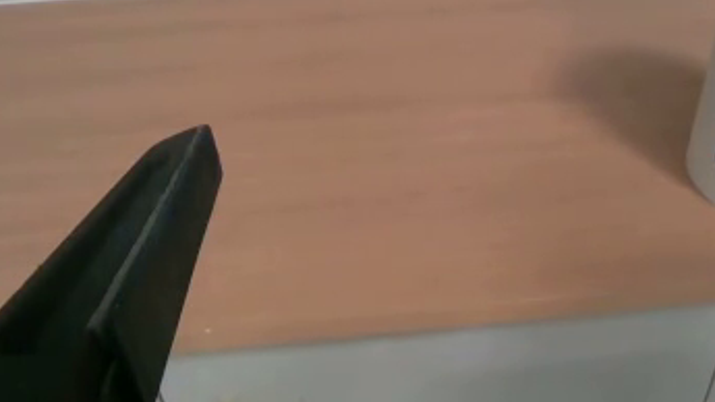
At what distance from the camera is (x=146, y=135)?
593 millimetres

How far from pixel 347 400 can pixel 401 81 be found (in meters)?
0.32

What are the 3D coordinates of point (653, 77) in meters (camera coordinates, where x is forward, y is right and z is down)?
(0.625, 0.284, -0.118)

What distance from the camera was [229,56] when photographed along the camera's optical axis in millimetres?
725

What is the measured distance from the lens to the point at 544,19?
749 mm

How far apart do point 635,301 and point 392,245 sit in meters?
0.16

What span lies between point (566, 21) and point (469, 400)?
18.21 inches

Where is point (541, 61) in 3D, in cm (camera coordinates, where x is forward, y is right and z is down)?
(66.8, 18.6, -14.1)

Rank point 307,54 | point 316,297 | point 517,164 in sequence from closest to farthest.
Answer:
point 316,297 → point 517,164 → point 307,54

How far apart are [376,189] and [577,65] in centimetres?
27.4

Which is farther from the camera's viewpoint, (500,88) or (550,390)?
(500,88)

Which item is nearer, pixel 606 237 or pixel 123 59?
pixel 606 237

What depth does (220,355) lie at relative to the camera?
1.380ft

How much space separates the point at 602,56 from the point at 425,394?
39.8 centimetres

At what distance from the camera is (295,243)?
47.9 centimetres

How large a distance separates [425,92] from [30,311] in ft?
1.81

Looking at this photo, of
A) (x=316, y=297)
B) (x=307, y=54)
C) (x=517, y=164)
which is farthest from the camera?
(x=307, y=54)

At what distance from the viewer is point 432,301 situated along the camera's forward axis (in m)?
0.42

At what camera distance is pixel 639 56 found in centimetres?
66.3

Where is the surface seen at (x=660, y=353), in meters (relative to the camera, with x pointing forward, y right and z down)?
(0.457, 0.209, 0.106)

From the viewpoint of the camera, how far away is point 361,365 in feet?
1.44

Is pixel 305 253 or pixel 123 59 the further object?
pixel 123 59

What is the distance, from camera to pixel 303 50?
2.368 ft
